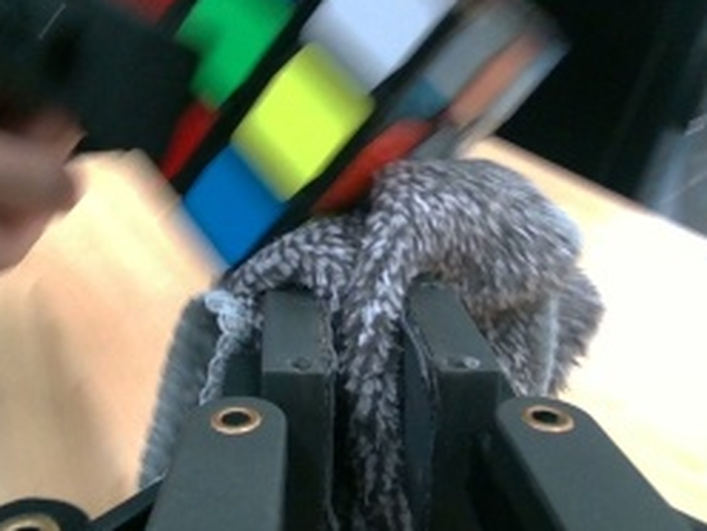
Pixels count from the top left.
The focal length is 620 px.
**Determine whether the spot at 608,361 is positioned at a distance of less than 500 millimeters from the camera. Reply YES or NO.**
YES

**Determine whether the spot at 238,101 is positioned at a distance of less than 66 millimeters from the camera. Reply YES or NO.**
NO

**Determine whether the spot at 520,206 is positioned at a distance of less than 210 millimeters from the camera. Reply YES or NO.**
YES

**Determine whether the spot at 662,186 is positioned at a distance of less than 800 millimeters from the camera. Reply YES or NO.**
NO

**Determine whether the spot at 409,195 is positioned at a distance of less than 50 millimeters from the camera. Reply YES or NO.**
NO

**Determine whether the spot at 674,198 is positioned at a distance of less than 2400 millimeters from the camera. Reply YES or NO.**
YES

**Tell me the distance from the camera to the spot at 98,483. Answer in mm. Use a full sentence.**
From the viewpoint of this photo, the spot at 98,483 is 217 millimeters away.

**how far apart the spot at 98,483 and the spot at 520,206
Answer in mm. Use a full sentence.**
The distance of the spot at 98,483 from the spot at 520,206 is about 183 millimeters.

